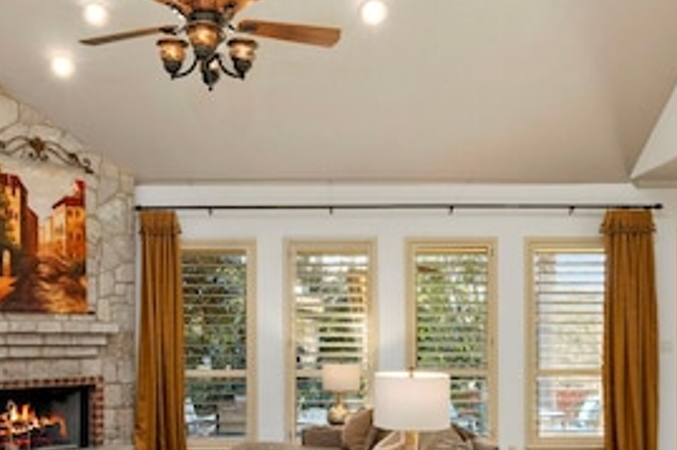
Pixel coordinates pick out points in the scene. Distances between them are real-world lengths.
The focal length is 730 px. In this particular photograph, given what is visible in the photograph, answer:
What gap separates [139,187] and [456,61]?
3.06 meters

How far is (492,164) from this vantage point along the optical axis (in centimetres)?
680

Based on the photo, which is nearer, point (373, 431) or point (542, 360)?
point (373, 431)

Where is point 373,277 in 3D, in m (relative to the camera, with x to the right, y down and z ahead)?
(0.32, 0.52, 6.87)

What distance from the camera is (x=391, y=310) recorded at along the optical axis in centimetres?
683

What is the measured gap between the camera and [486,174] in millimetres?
6927

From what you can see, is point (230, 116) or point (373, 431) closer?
point (373, 431)

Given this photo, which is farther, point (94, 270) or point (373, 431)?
point (94, 270)

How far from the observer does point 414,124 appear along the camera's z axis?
634 cm

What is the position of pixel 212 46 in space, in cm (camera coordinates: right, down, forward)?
(-53, -72, 319)

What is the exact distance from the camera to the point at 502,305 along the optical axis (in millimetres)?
6921

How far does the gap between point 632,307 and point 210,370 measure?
3883mm

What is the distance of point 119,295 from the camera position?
6.47m

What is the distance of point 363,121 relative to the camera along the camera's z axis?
630cm

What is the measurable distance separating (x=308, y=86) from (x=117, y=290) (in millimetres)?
2438

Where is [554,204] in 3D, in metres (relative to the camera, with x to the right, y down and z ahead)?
(1.99, -0.14, 7.03)

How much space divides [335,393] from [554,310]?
2.20 meters

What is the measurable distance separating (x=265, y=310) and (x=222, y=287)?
46 centimetres

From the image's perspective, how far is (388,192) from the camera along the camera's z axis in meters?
7.02

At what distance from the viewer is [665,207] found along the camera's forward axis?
7.06 m

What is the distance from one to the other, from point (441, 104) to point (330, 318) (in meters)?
2.13
